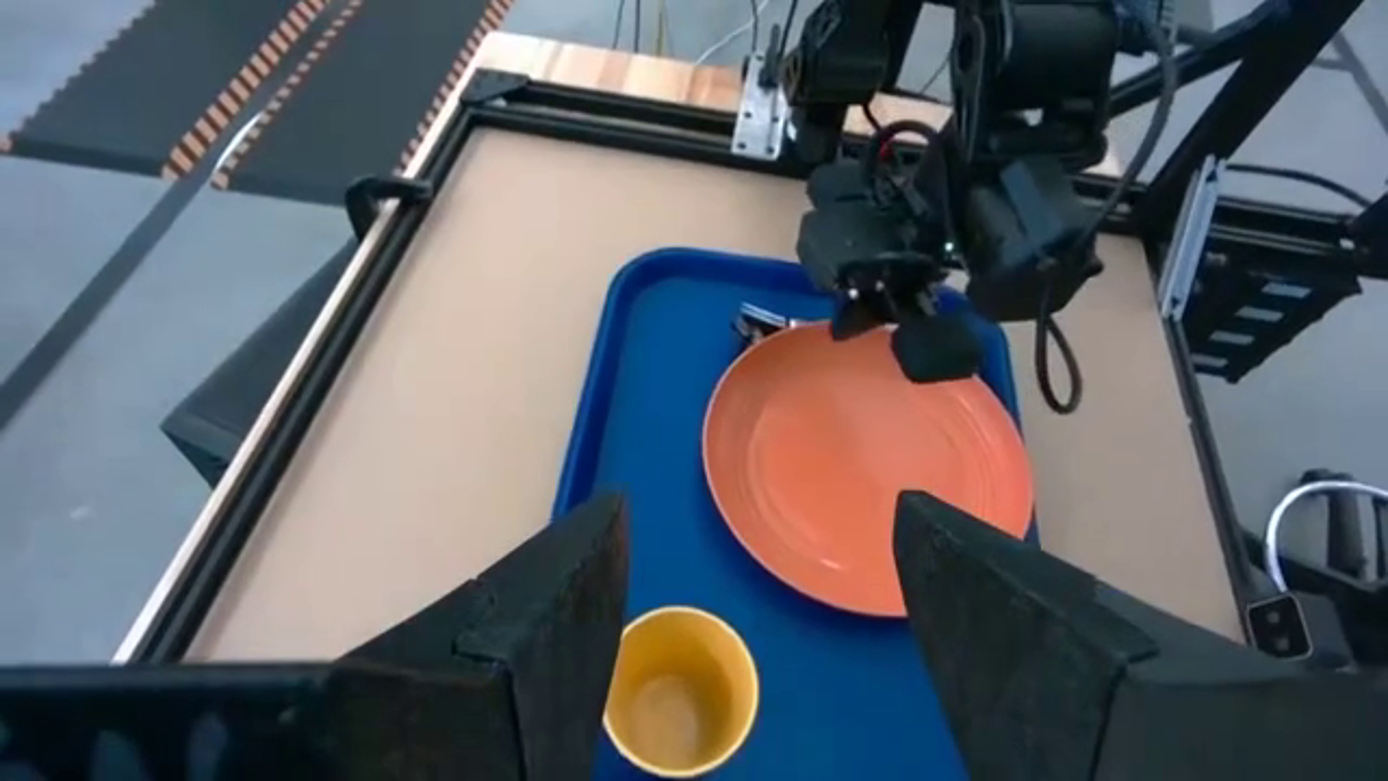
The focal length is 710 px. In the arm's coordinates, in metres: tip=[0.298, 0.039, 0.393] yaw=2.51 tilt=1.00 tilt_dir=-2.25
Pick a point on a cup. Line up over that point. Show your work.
Cup: pixel (682, 695)
Spot straight below the gripper: below the picture
Offset right in the picture ≈ 0.004 m
Offset up in the picture ≈ 0.079 m
Picture right, in the arm's axes = (cos(yaw), sin(yaw)) = (cos(2.51), sin(2.51)) = (-0.807, 0.590)
Picture up, in the arm's axes = (-sin(yaw), cos(yaw)) = (-0.590, -0.807)
Move = offset right · picture right + offset up · picture up = 0.004 · (-0.807, 0.590) + 0.079 · (-0.590, -0.807) = (-0.050, -0.061) m
New position = tip + move = (0.298, 0.039) + (-0.050, -0.061) = (0.248, -0.022) m
Length of the move = √((-0.050)² + (-0.061)²) = 0.079 m
Lined up already (within 0.02 m)? 0.079 ≥ 0.02, so no
